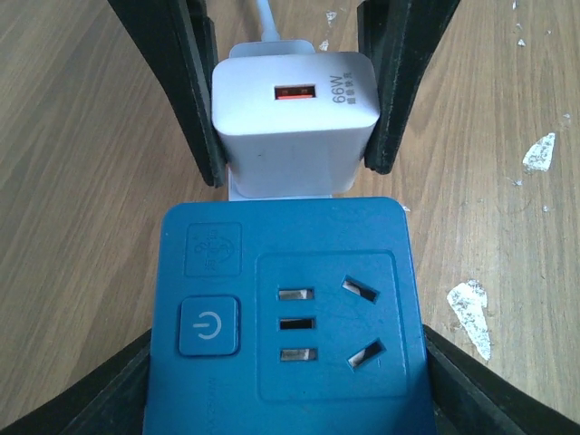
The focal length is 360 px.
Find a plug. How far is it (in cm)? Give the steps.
Position in the image: (294, 119)
Edge pixels: (212, 121), (379, 115)
Size in pixels = sqrt((379 - 212)^2 + (121 - 115)^2) = 167 px
Physical size ≈ 4.9 cm
Depth = focal length * physical size / size in pixels = 360 * 4.9 / 167 = 10.6 cm
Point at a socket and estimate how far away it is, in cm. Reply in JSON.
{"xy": [285, 309], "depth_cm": 7.7}
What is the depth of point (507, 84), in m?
0.204
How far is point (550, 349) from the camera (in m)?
0.154
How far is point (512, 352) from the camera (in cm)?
15.4
